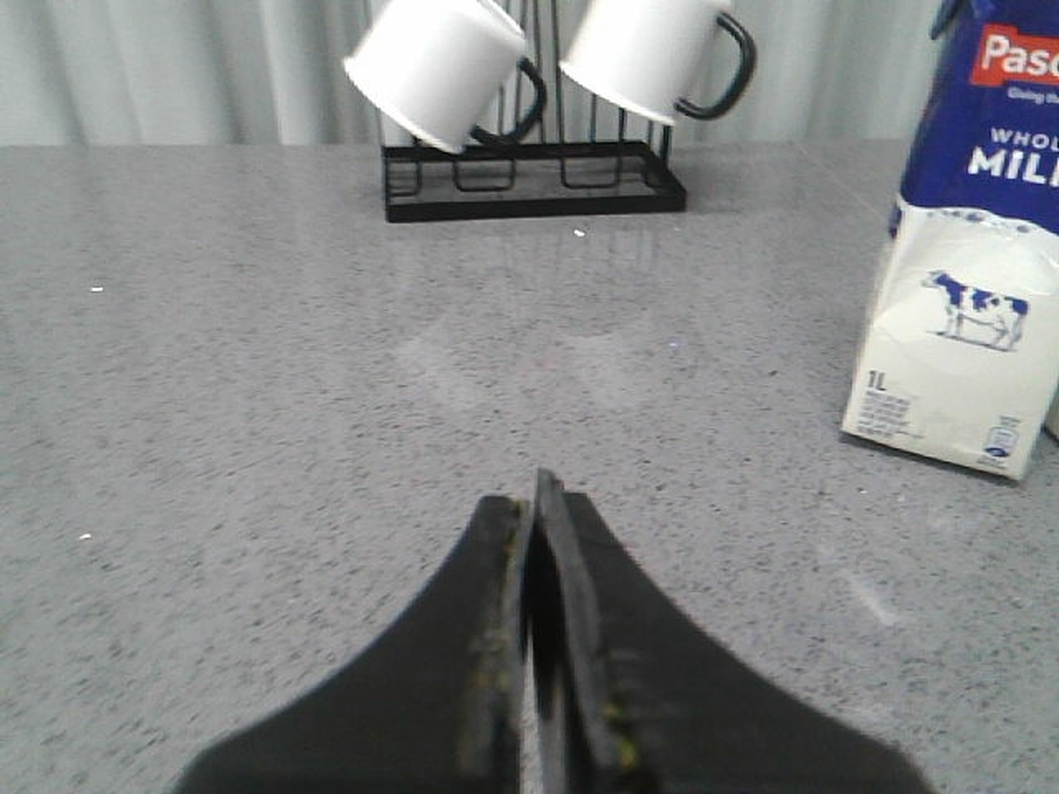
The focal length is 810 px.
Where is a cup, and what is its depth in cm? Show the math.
Pixel: (637, 53)
Edges: (561, 62), (755, 62)
Apparent size = 755 - 561 = 194 px
True size: about 12.8 cm
Depth = focal length * true size / apparent size = 810 * 12.8 / 194 = 53.4 cm
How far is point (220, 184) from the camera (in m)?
0.65
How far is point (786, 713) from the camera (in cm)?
6.6
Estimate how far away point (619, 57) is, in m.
0.53
